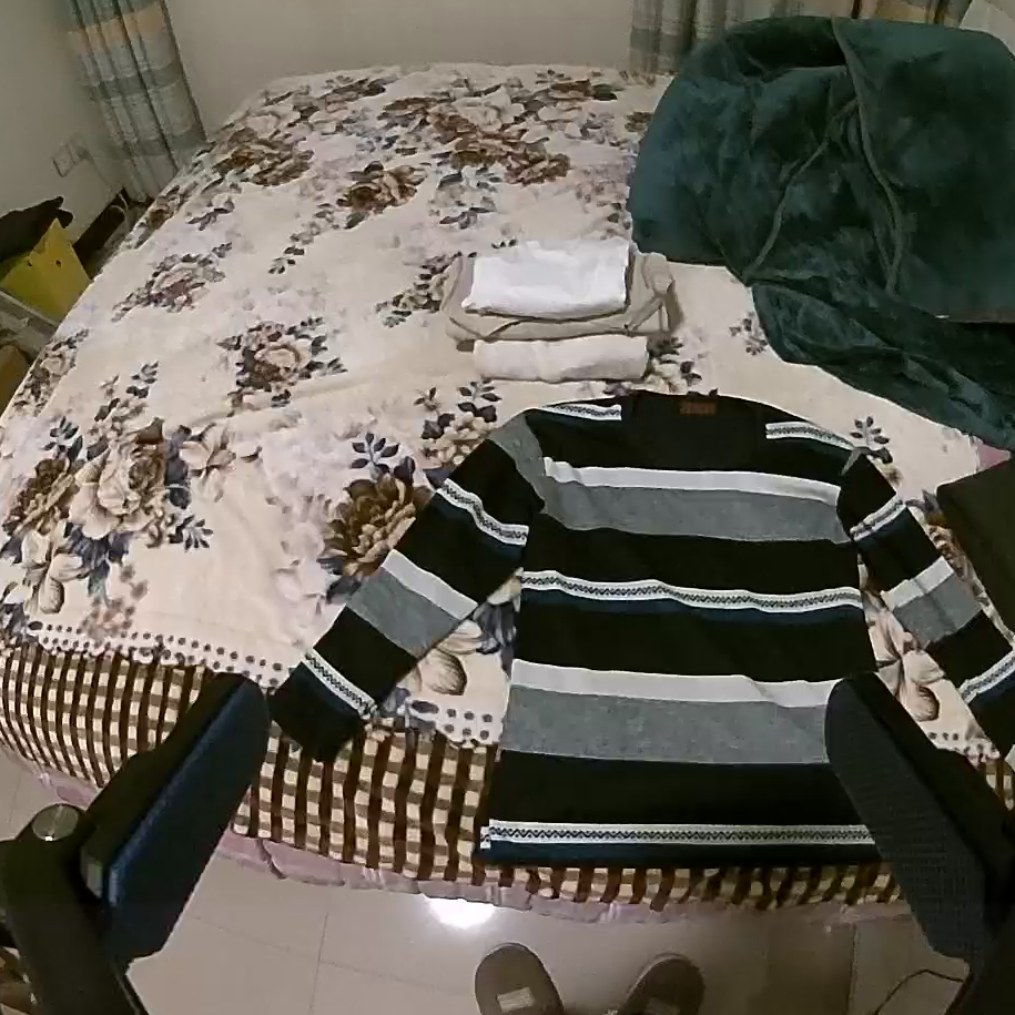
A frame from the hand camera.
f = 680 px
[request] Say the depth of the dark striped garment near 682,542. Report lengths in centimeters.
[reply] About 77.9 centimeters.
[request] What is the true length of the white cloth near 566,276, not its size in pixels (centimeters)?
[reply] About 21.4 centimeters.
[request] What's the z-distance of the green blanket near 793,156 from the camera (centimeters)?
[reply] About 97.8 centimeters.
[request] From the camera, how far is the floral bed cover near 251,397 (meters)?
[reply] About 0.931 meters.
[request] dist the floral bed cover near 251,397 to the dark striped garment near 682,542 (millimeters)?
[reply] About 640 millimeters.
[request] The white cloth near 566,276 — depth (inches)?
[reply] About 35.3 inches.
